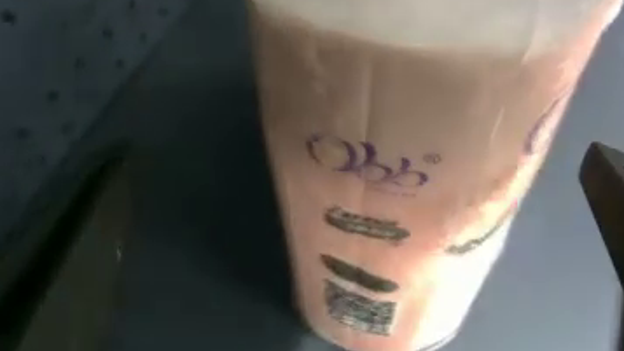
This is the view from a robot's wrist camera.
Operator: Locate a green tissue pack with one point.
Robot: Not found.
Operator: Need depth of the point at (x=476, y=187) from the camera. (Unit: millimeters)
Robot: 129 millimetres.
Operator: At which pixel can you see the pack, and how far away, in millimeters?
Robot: (x=427, y=124), 111 millimetres
